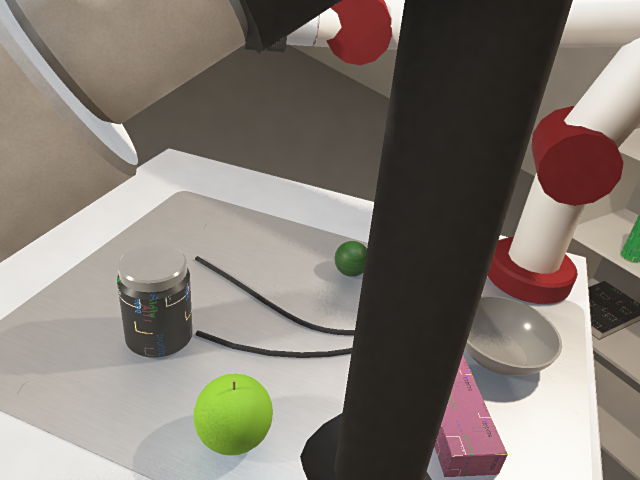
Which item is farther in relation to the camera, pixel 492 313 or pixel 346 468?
pixel 492 313

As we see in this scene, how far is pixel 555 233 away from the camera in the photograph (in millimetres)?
686

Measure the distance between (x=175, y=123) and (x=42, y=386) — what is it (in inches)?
116.40

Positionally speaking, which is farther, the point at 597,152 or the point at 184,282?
the point at 597,152

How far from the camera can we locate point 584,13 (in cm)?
58.0

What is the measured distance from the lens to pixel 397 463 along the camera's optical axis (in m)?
0.303

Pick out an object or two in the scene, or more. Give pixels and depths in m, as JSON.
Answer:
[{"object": "ball", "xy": [351, 258], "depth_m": 0.702}]

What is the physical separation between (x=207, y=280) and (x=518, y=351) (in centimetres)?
38.9

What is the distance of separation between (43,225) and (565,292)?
27.45 inches

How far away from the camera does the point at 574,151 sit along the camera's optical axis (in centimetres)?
61.3

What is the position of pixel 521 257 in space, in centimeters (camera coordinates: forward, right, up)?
(72.3, 26.8, -2.3)

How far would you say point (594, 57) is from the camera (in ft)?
8.872

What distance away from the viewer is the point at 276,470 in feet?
1.586

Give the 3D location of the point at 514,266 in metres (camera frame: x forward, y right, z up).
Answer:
(0.728, 0.260, -0.035)

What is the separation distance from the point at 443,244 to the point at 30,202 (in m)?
0.149

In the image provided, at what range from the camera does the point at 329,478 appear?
0.351 meters

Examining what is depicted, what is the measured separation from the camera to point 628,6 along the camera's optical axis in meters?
0.559

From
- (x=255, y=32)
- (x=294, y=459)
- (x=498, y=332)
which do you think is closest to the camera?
(x=255, y=32)
